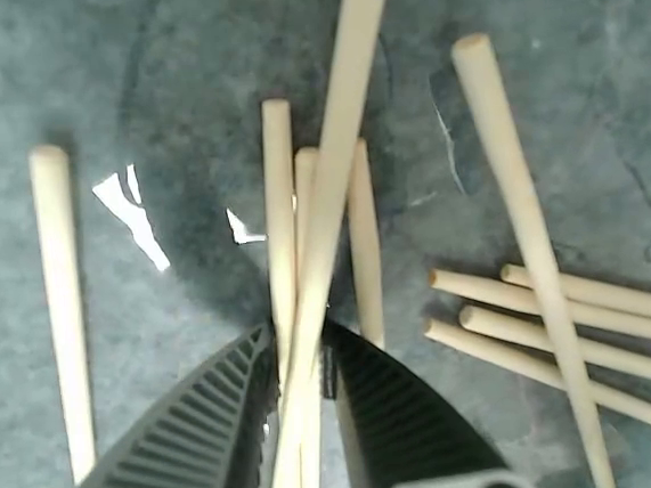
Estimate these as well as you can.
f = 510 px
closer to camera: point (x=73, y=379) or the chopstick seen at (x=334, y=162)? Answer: the chopstick seen at (x=334, y=162)
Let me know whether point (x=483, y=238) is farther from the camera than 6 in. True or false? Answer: false
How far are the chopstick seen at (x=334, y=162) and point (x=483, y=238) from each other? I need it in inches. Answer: approx. 1.5 in
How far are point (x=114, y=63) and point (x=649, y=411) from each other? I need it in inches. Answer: approx. 6.5 in
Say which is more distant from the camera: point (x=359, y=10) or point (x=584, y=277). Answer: point (x=584, y=277)
